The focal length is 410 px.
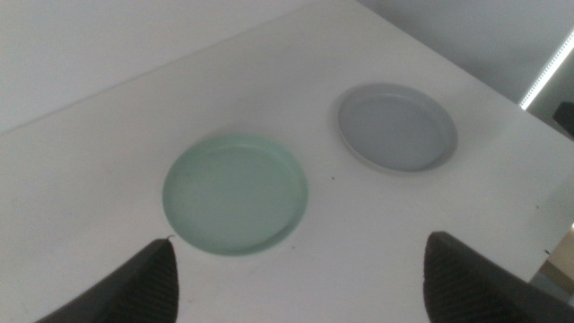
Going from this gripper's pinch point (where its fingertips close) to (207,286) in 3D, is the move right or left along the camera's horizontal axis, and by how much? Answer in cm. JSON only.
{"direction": "left", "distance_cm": 9.6}

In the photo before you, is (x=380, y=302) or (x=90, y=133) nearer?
(x=380, y=302)

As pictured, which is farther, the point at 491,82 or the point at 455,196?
the point at 491,82

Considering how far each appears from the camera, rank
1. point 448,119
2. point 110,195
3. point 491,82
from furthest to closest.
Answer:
point 491,82
point 448,119
point 110,195

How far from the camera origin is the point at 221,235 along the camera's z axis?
20.26 inches

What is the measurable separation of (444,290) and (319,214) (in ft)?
1.46

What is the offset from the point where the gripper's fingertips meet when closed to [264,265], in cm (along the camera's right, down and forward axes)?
(-3.1, 9.5, 37.7)

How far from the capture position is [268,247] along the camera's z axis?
50.0 cm

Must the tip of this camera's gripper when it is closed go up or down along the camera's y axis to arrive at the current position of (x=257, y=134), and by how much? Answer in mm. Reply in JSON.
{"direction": "up", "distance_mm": 75}

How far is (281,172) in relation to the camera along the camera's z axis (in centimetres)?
58.9

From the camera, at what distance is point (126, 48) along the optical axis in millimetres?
641

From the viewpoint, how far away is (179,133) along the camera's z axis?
63.0 centimetres

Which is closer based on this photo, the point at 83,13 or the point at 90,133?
the point at 83,13

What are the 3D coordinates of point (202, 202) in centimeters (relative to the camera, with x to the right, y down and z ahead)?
(-11.3, 5.5, 54.5)

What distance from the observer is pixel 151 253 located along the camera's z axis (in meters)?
0.10

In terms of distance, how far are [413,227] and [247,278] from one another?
0.23 m

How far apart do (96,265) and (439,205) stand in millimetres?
451

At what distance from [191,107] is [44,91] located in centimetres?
21.0

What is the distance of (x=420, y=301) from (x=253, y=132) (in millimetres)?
339

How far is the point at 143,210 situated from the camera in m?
0.53

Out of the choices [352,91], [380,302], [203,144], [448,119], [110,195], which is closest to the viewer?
[380,302]

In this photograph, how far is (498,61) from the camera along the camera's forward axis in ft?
2.72

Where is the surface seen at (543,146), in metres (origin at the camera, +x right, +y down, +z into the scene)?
(0.412, -0.024, 0.656)

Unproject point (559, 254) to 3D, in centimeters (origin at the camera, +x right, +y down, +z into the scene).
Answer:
(35.9, 12.2, 53.7)

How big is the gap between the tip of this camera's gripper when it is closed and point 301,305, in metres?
0.38

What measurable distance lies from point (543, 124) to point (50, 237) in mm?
766

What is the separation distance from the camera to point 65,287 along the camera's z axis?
463 millimetres
